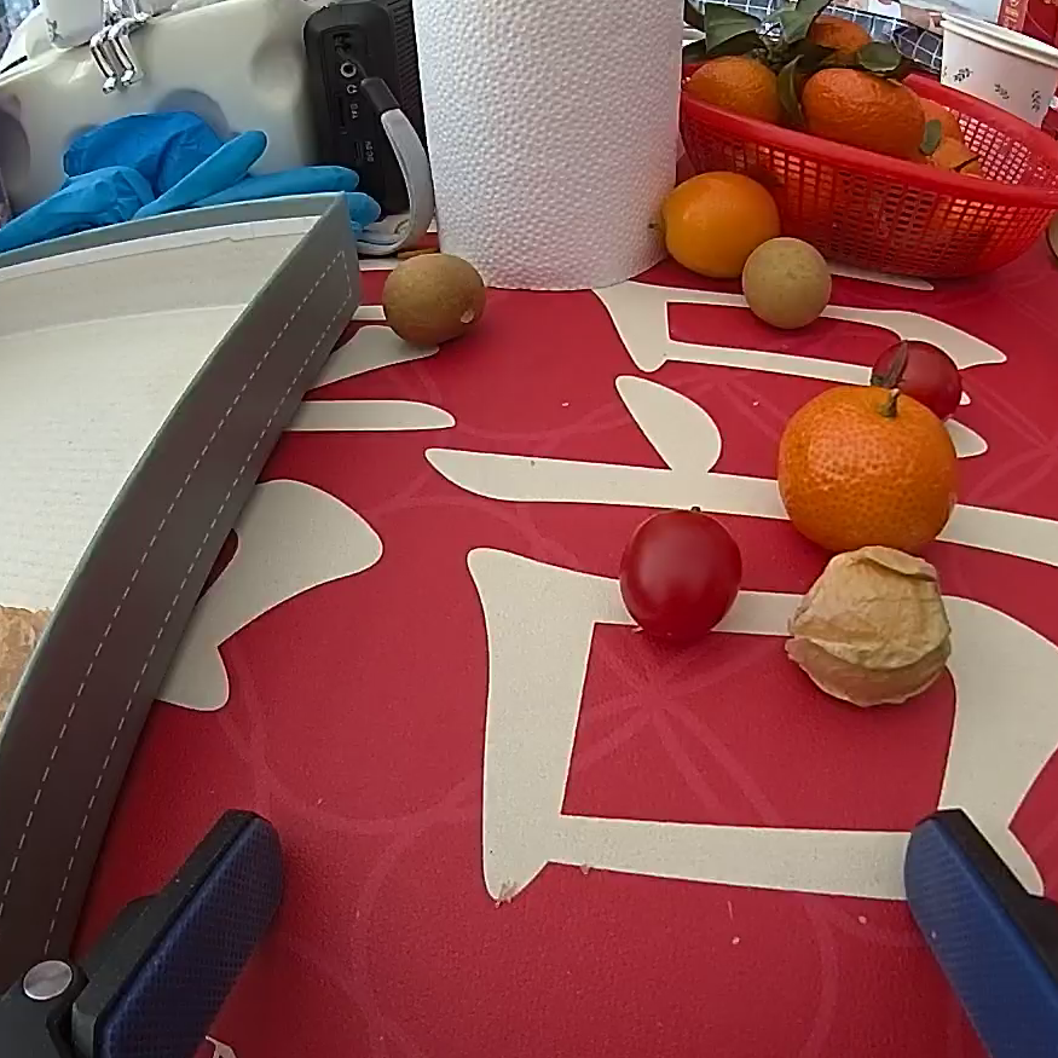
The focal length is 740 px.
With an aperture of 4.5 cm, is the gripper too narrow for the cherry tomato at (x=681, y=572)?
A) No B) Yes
A
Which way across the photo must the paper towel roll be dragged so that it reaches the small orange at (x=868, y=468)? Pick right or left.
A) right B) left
A
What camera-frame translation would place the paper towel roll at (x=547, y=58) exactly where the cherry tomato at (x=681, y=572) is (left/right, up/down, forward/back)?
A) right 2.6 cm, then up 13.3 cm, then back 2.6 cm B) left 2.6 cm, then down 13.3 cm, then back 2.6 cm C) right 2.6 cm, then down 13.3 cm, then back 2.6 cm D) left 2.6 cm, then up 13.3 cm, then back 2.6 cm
C
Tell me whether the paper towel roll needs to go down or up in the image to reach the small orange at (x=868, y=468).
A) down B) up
A
